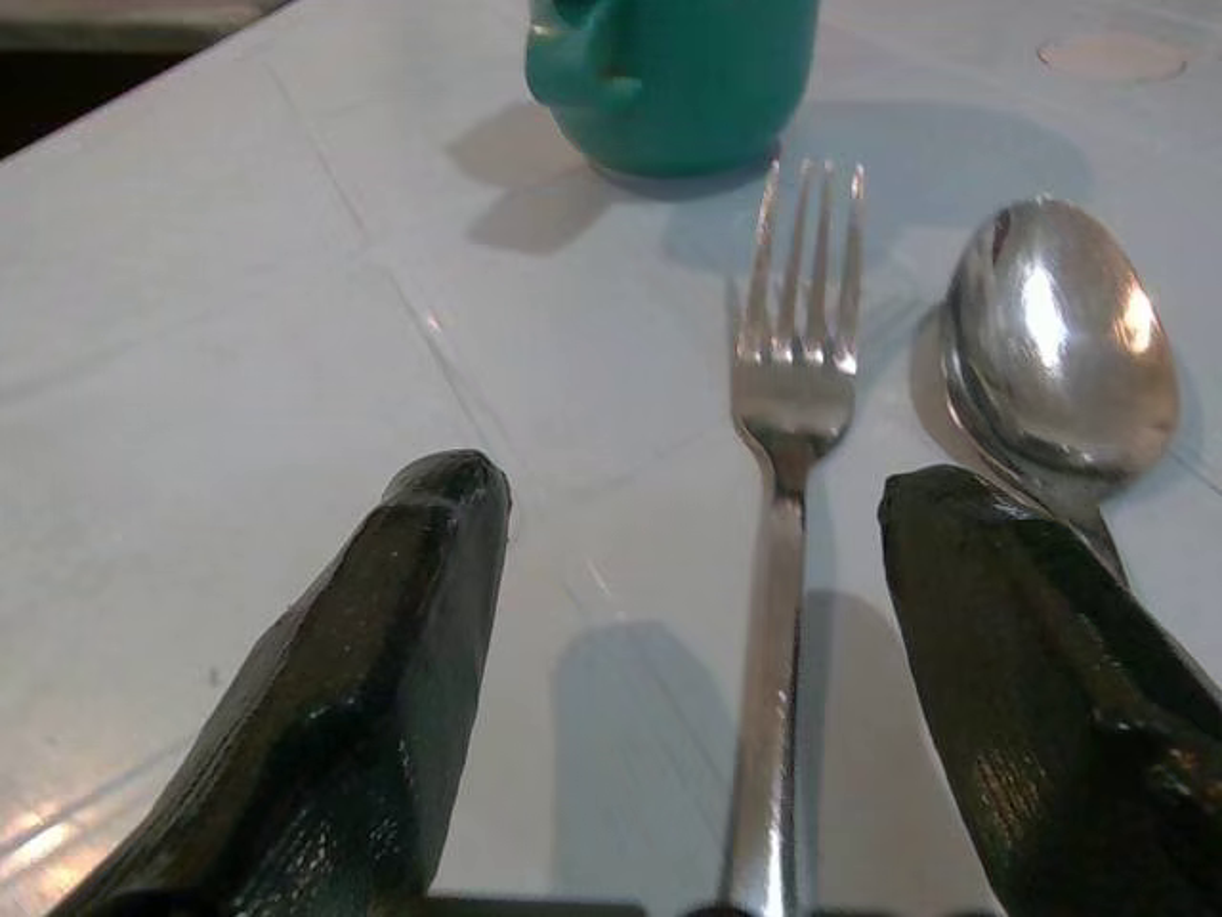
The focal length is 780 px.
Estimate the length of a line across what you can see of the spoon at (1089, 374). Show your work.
True size ~ 4.1 cm
Edge pixels: (983, 457), (1160, 321)
Size in pixels = sqrt((1160 - 983)**2 + (457 - 321)**2) = 223 px
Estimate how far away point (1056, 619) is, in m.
0.067
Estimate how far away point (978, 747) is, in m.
0.078
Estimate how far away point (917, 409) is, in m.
0.150
